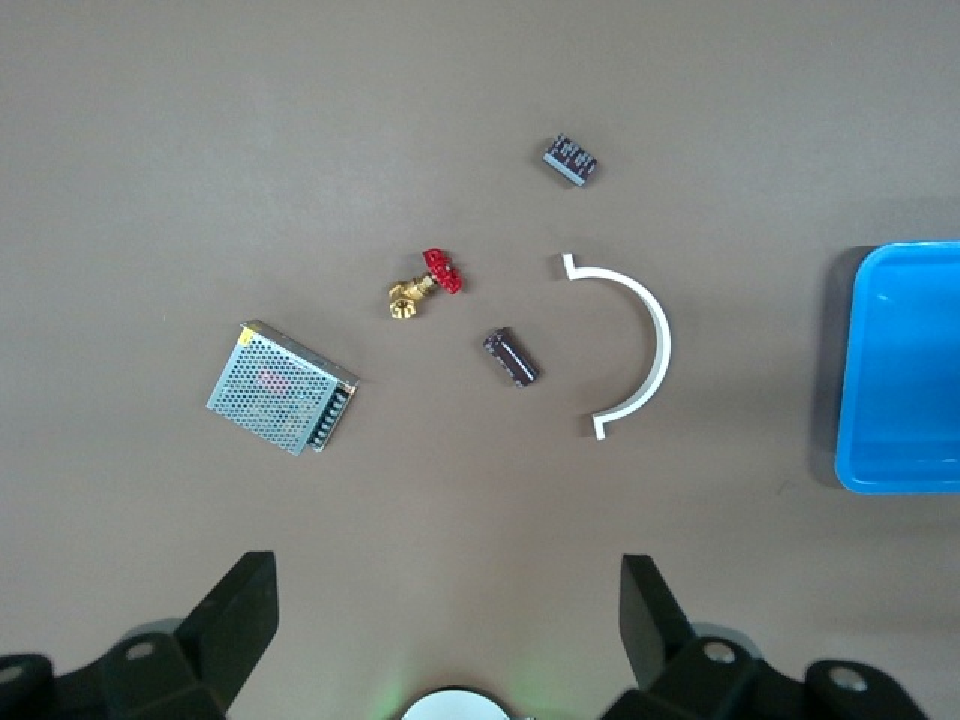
left shift needed to align gripper with the red valve @ (444, 273)?

yes

Vertical offset of the red valve @ (444, 273) w.r.t. gripper axis, gripper frame. Measure in millimeters. Roughly is fine.

up: 116

What distance separates the red valve @ (444, 273) from the camera? Measure in millimeters. Roughly is fine. Leave out the unit.

564

